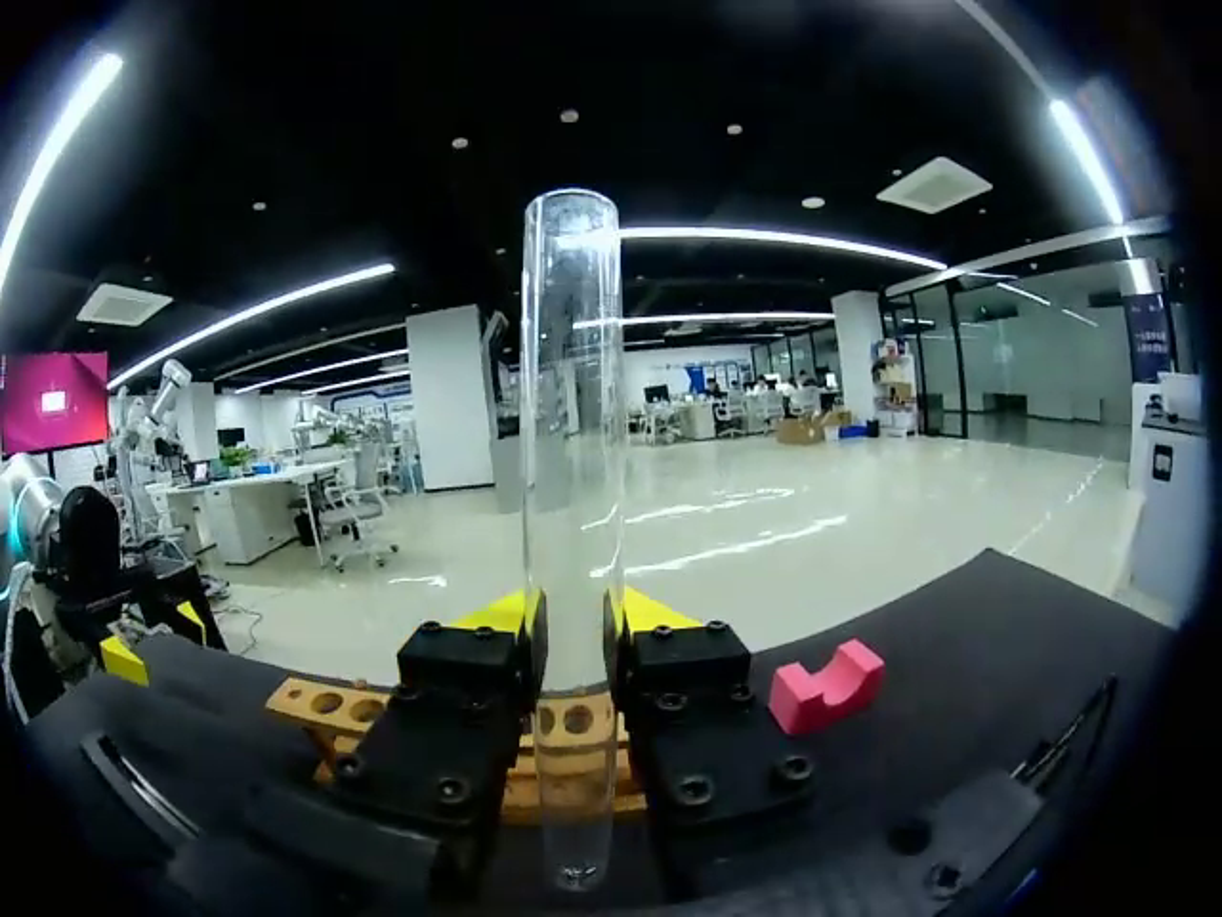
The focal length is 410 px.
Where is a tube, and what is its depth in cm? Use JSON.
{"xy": [575, 428], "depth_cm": 8.7}
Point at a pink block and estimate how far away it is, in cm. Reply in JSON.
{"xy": [808, 702], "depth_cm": 19.3}
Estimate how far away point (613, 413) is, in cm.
8.7
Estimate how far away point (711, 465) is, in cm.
470.1
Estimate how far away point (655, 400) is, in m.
5.545
